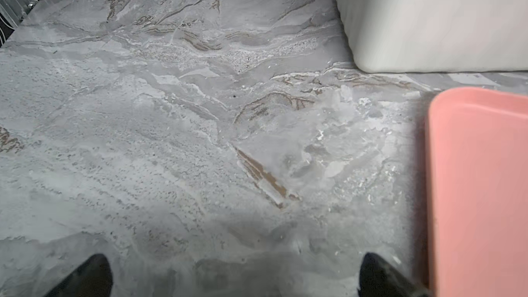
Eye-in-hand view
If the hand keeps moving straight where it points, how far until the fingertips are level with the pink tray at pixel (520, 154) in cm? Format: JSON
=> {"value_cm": 7.4}
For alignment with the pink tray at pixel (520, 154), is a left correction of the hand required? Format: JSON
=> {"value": false}
